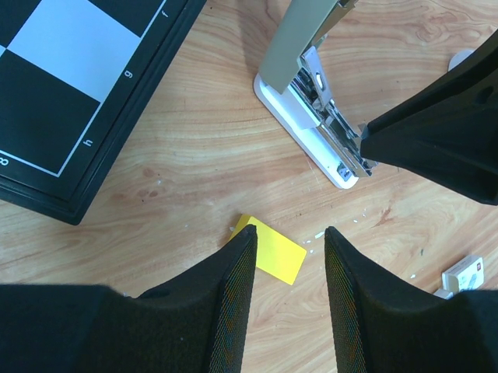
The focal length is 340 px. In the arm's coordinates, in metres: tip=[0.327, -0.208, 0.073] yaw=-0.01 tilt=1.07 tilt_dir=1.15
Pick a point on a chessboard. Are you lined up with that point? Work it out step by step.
Chessboard: pixel (63, 60)
Where the gripper would land if lowered vertically: (226, 225)
Offset right in the image ≈ -0.087 m
Offset up in the image ≈ 0.069 m
Image right, in the arm's axes = (cos(yaw), sin(yaw)) = (cos(-0.01), sin(-0.01)) = (1.000, -0.010)
Image up, in the arm's axes = (-sin(yaw), cos(yaw)) = (0.010, 1.000)
Move = offset right × image right + offset up × image up = -0.087 × (1.000, -0.010) + 0.069 × (0.010, 1.000) = (-0.086, 0.070) m
New position = tip + move = (0.327, -0.208) + (-0.086, 0.070) = (0.241, -0.138) m
Length of the move = √((-0.086)² + 0.070²) = 0.111 m
Lined up (within 0.02 m)? 0.111 ≥ 0.02, so no
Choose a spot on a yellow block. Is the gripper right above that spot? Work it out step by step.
Yellow block: pixel (281, 254)
Where the gripper would land if lowered vertically: (226, 225)
Offset right in the image ≈ 0.033 m
Offset up in the image ≈ -0.018 m
Image right, in the arm's axes = (cos(yaw), sin(yaw)) = (cos(-0.01), sin(-0.01)) = (1.000, -0.010)
Image up, in the arm's axes = (-sin(yaw), cos(yaw)) = (0.010, 1.000)
Move = offset right × image right + offset up × image up = 0.033 × (1.000, -0.010) + (-0.018) × (0.010, 1.000) = (0.033, -0.018) m
New position = tip + move = (0.327, -0.208) + (0.033, -0.018) = (0.360, -0.226) m
Length of the move = √(0.033² + (-0.018)²) = 0.038 m
Lined up (within 0.02 m)? 0.038 ≥ 0.02, so no
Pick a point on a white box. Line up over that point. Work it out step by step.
White box: pixel (462, 277)
Where the gripper would land if lowered vertically: (226, 225)
Offset right in the image ≈ 0.252 m
Offset up in the image ≈ -0.054 m
Image right, in the arm's axes = (cos(yaw), sin(yaw)) = (cos(-0.01), sin(-0.01)) = (1.000, -0.010)
Image up, in the arm's axes = (-sin(yaw), cos(yaw)) = (0.010, 1.000)
Move = offset right × image right + offset up × image up = 0.252 × (1.000, -0.010) + (-0.054) × (0.010, 1.000) = (0.251, -0.057) m
New position = tip + move = (0.327, -0.208) + (0.251, -0.057) = (0.578, -0.265) m
Length of the move = √(0.251² + (-0.057)²) = 0.257 m
Lined up to begin with (within 0.02 m)? 0.257 ≥ 0.02, so no
